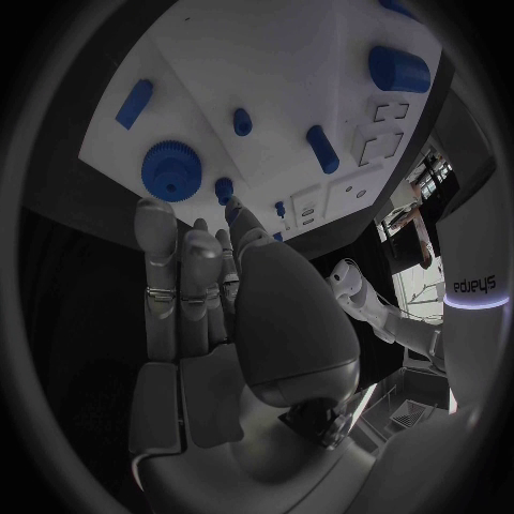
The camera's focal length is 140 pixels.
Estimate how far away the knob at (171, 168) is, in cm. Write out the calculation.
Real span ≈ 5.0 cm
Opposite edges: (171, 140), (171, 201)
Span in pixels = 201 - 140 = 61 px
Depth = focal length · real span / span in pixels = 140 · 5.0 / 61 = 11.5 cm
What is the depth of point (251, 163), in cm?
13.1
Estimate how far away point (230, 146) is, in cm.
10.9
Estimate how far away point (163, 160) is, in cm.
10.0
